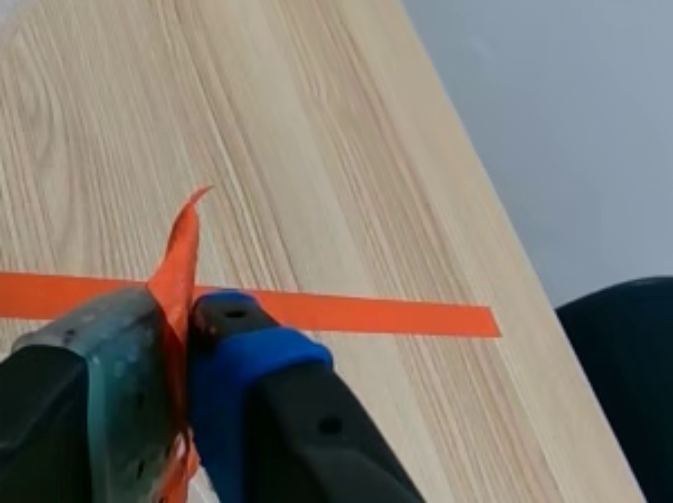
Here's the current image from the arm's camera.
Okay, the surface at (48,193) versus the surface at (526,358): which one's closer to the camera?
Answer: The surface at (48,193)
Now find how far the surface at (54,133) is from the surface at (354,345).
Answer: 6.5 inches
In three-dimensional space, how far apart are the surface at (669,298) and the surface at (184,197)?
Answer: 12.5 inches
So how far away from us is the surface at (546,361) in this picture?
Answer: 20.0 inches
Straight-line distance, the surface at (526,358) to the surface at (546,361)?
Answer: 0.7 inches
